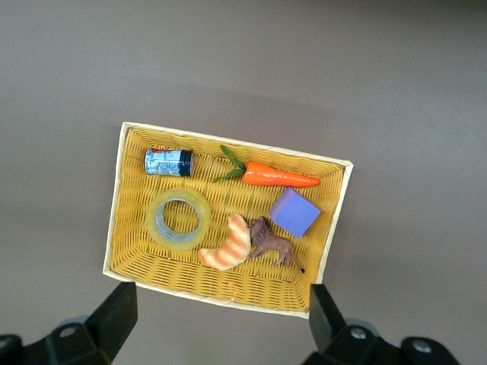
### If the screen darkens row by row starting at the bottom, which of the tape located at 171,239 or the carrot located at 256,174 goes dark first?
The tape

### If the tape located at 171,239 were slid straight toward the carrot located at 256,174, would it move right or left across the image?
Right

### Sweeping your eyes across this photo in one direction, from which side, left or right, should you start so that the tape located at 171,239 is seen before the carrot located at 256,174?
Left

